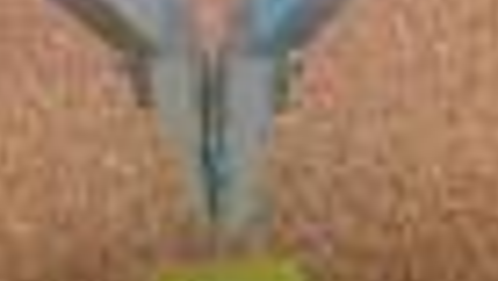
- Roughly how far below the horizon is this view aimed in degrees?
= 48
